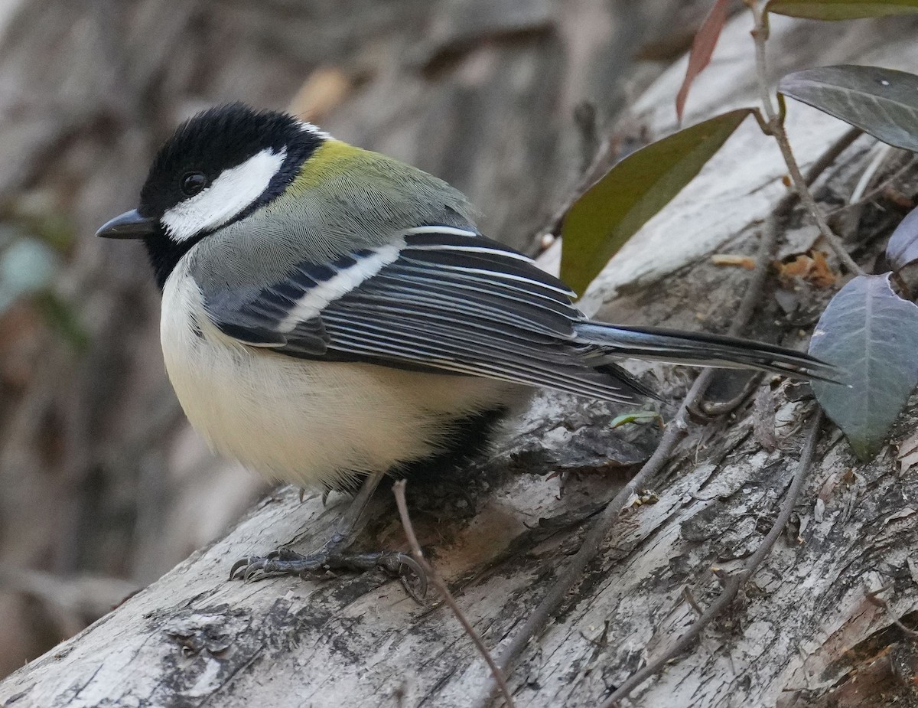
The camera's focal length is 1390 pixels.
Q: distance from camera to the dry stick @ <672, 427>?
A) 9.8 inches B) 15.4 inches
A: A
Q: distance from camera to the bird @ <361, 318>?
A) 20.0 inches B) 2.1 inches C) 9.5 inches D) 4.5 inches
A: C
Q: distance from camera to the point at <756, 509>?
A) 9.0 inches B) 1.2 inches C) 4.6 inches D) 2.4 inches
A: A
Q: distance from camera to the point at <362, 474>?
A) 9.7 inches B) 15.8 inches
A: A
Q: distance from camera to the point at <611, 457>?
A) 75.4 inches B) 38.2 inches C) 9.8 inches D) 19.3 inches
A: C
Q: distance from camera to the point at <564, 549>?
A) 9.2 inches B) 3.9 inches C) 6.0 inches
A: A
